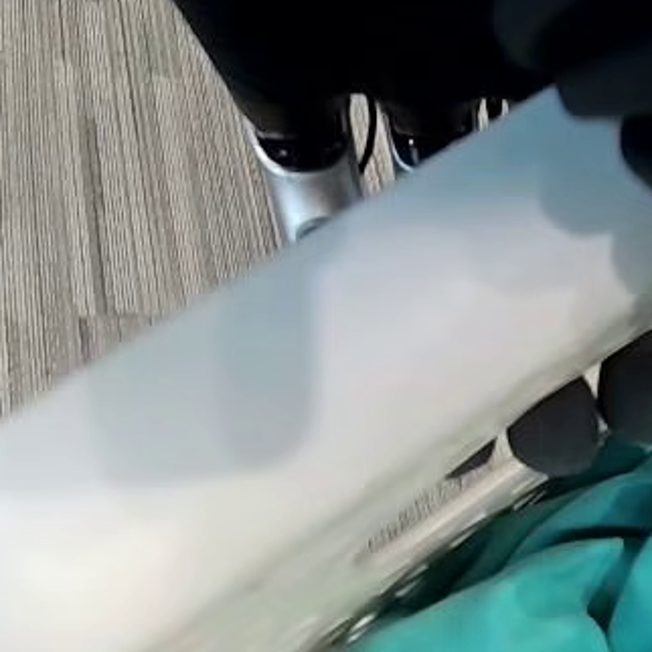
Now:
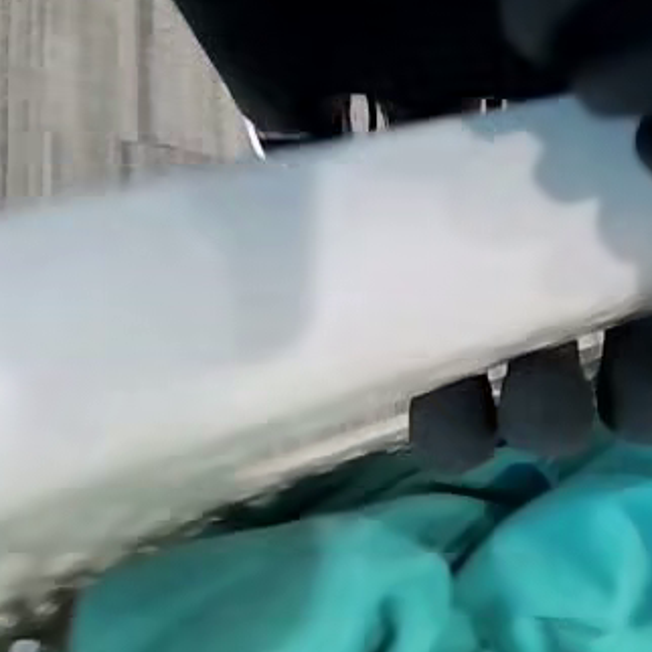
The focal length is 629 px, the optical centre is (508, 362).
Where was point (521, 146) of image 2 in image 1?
moved
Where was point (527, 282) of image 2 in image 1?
moved
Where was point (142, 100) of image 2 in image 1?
[96, 276]
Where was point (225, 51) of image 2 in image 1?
on the gripper
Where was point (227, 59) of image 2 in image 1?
on the gripper
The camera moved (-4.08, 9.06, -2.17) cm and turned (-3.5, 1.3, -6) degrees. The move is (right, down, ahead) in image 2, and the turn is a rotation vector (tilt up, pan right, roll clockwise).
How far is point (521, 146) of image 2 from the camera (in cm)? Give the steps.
In image 1: it moved, so can't triangulate
Depth by eye ≈ 6.8 cm
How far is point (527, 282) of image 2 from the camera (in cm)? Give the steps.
In image 1: it moved, so can't triangulate
Depth by eye ≈ 7.1 cm
